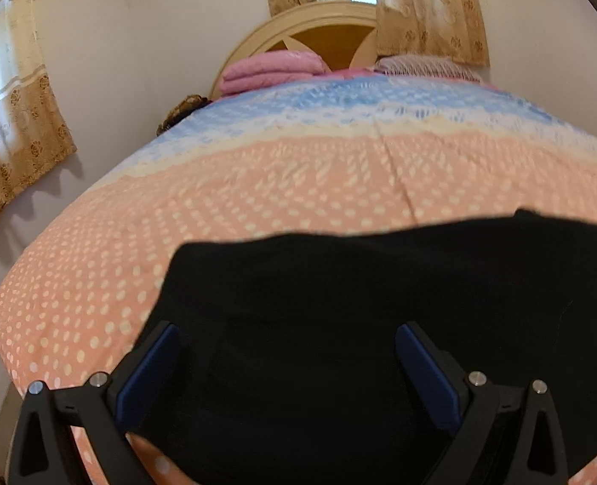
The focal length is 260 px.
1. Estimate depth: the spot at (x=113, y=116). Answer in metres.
1.264 m
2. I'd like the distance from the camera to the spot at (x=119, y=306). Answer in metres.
0.163 m
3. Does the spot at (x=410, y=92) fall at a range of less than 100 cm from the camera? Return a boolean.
true
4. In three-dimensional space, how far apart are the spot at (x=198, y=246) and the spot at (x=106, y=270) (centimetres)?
12.9 cm
